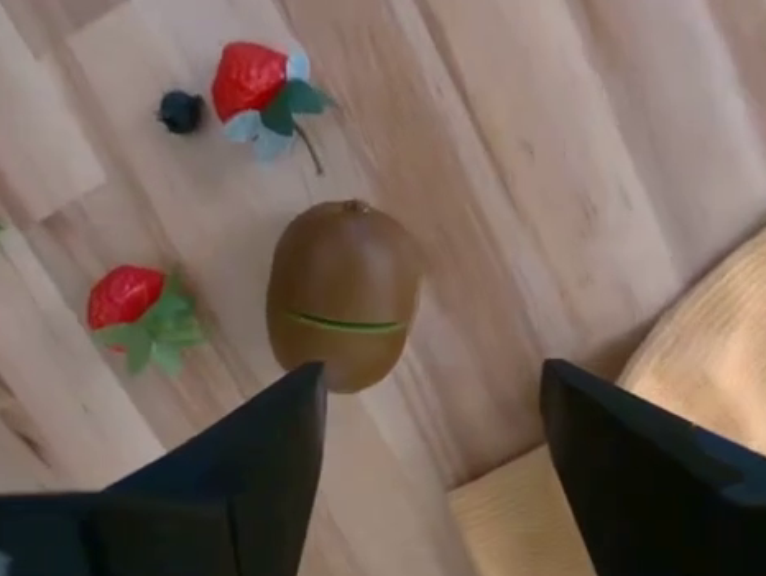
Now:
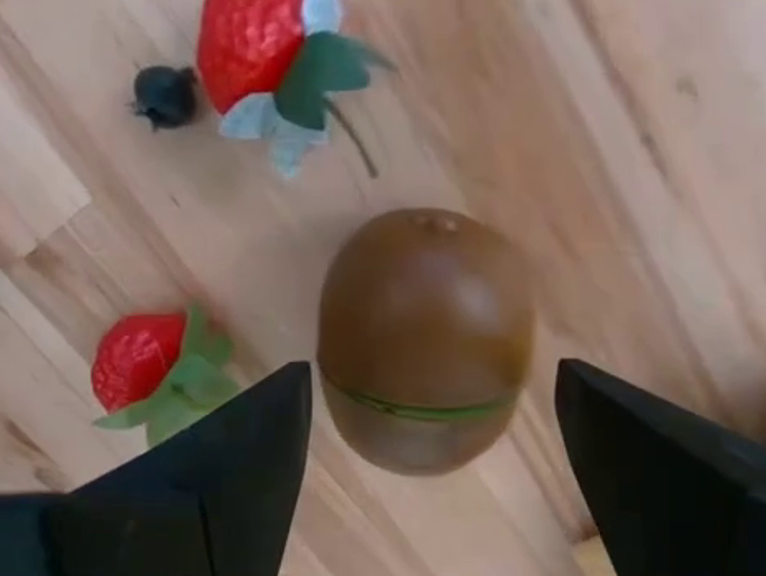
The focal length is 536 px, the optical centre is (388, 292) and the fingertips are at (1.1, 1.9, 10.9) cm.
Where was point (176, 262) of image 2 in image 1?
[162, 234]
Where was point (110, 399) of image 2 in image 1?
[102, 321]
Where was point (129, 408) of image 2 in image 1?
[116, 330]
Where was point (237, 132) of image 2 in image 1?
[232, 135]
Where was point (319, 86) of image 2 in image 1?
[292, 110]
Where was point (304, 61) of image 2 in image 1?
[284, 95]
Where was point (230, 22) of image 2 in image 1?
[240, 65]
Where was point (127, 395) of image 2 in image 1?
[118, 318]
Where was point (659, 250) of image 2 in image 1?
[511, 257]
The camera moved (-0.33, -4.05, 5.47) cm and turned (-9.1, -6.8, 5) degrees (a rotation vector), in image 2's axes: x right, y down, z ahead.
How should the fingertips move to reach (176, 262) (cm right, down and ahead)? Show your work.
Same point in image 1: (162, 234)
Lens distortion: small
Corrected for the turn = (162, 234) rotated by (9.1, 6.8, -5) degrees = (221, 167)
Disparity in y = 167 − 262 = -95 px
Pixels from centre = 167 − 292 = -125 px
Depth = (focal length × move down − pixels from centre × move ahead) ÷ disparity = (536 × (-4.05) − (-125) × 5.47) ÷ (-95) = (-2170.8 − (-683.75)) ÷ (-95) = -1487.05 ÷ (-95) = 15.7 cm
Right of the camera = (x − centre x) × depth ÷ focal length = (176 − 388) × 15.7 ÷ 536 = -6.2 cm
Down from the camera = (y − centre y) × depth ÷ focal length = (262 − 292) × 15.7 ÷ 536 = -0.9 cm
Offset = (right, down, depth) − fingertips = (-6.2, -0.9, 15.7) − (1.1, 1.9, 10.9) = (-7.3, -2.8, 4.8) cm
Would the fingertips close on that exact spot? no
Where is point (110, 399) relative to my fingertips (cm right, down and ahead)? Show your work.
Same point in image 1: (102, 321)
Lens distortion: small
Corrected for the turn = (102, 321) rotated by (9.1, 6.8, -5) degrees = (179, 257)
Disparity in y = 257 − 399 = -142 px
Pixels from centre = 257 − 292 = -35 px
Depth = (focal length × move down − pixels from centre × move ahead) ÷ disparity = (536 × (-4.05) − (-35) × 5.47) ÷ (-142) = (-2170.8 − (-191.45)) ÷ (-142) = -1979.35 ÷ (-142) = 13.9 cm
Right of the camera = (x − centre x) × depth ÷ focal length = (110 − 388) × 13.9 ÷ 536 = -7.2 cm
Down from the camera = (y − centre y) × depth ÷ focal length = (399 − 292) × 13.9 ÷ 536 = 2.8 cm
Offset = (right, down, depth) − fingertips = (-7.2, 2.8, 13.9) − (1.1, 1.9, 10.9) = (-8.3, 0.9, 3.0) cm
Would the fingertips close on that exact spot? no
